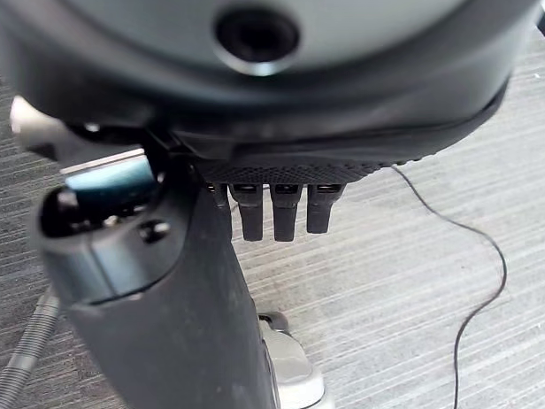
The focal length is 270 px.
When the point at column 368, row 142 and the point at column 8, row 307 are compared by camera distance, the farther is the point at column 8, row 307.
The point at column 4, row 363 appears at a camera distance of 19.9 inches.
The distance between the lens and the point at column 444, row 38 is 2.0 inches.
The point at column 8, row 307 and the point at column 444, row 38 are 31.1 inches apart.
